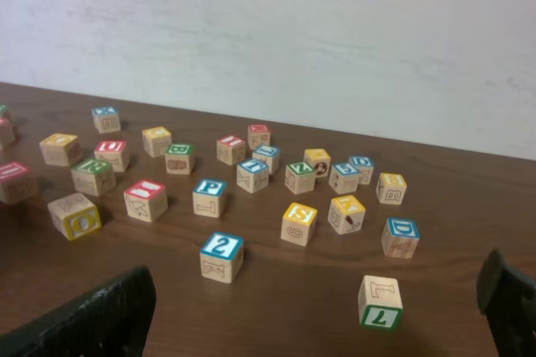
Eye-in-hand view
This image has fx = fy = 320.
Query: The block at (x=222, y=249): how wide? In centimetres, please.
Result: About 3.7cm
Query: depth of the block at (x=222, y=249)
In centimetres, please.
Result: About 28.3cm
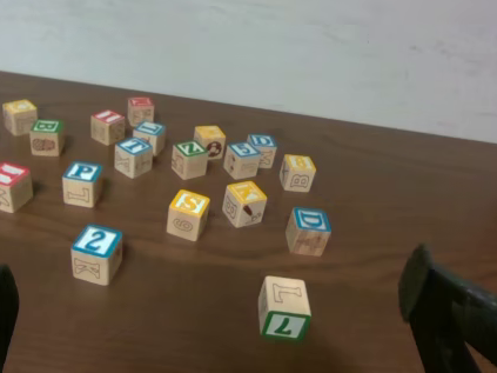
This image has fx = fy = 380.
Query: depth of the block at (x=98, y=245)
In centimetres, please.
Result: About 28.3cm
